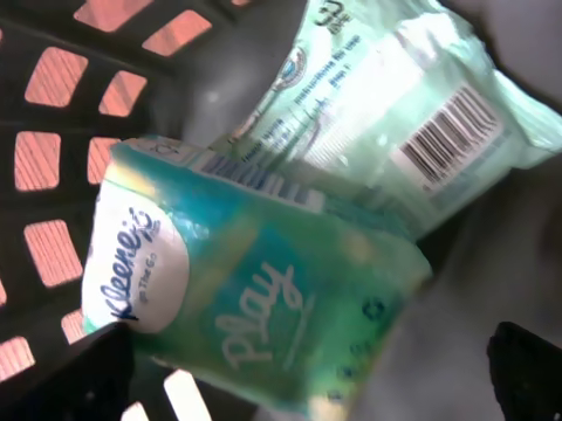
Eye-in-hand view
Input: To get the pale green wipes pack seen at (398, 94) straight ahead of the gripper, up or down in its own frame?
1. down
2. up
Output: 2
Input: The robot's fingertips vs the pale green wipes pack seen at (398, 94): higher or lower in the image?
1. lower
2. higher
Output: 1
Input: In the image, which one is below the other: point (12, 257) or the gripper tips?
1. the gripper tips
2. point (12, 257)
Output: 1
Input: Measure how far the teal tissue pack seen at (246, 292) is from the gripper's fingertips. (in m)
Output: 0.023m.
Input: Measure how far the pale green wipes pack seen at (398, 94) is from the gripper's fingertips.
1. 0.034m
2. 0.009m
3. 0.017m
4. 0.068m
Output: 4
